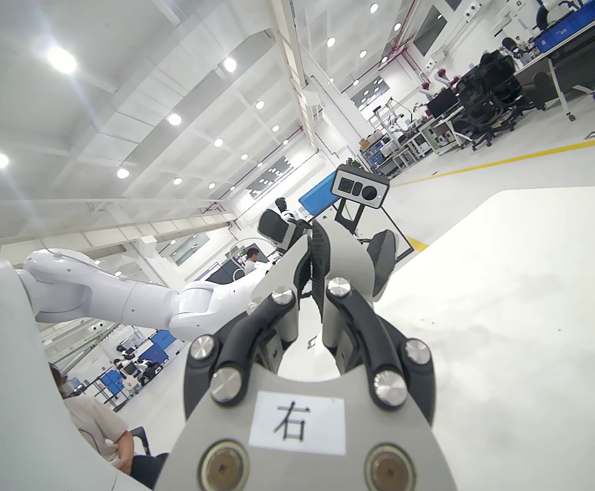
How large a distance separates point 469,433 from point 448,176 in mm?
4197

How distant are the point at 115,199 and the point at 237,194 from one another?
338.2 cm

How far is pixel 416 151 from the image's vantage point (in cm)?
608.7

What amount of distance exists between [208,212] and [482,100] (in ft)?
23.67

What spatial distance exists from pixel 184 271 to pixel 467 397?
7.50 metres

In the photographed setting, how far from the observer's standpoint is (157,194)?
5266mm

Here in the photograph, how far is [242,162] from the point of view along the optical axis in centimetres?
650.8

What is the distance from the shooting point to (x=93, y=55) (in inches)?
89.30

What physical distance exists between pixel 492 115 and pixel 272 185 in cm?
532.4

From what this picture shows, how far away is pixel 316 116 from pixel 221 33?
13.634 ft

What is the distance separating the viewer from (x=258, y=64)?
13.846 ft

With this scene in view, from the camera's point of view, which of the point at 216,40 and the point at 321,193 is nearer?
the point at 321,193

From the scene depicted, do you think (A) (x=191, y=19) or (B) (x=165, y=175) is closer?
(A) (x=191, y=19)

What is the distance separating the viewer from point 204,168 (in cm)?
569.6

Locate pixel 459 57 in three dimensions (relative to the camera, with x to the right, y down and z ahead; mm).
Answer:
(4010, -4604, 5297)

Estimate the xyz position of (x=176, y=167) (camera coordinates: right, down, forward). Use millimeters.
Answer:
(-2916, -1598, 4973)

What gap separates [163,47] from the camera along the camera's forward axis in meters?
2.70

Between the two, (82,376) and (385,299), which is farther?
(82,376)

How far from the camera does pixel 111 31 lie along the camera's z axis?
2.19 metres

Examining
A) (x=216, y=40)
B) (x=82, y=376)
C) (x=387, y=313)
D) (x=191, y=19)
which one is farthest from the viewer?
(x=82, y=376)

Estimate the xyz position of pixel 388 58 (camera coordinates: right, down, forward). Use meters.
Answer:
(2.616, -5.417, 6.467)

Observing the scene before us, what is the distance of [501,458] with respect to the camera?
0.16m

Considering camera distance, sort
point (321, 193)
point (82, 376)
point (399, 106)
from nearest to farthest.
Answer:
point (321, 193) → point (82, 376) → point (399, 106)
